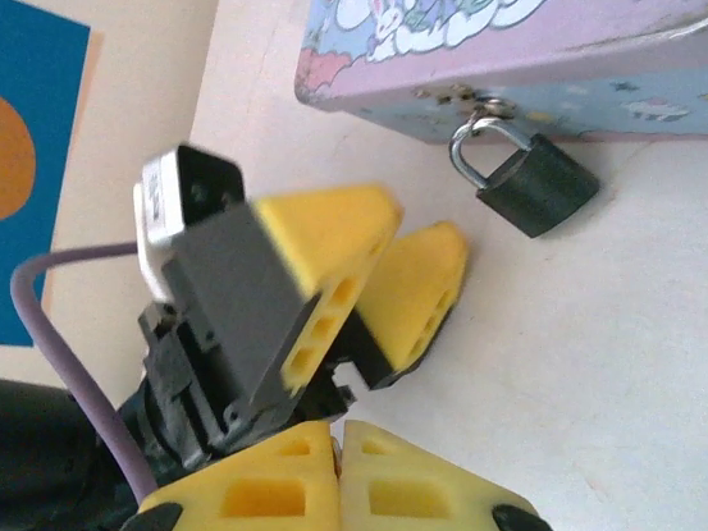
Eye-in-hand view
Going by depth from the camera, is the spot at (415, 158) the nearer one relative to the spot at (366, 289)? no
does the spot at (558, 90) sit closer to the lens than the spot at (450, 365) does yes
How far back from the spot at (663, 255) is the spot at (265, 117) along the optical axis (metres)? ~0.275 m
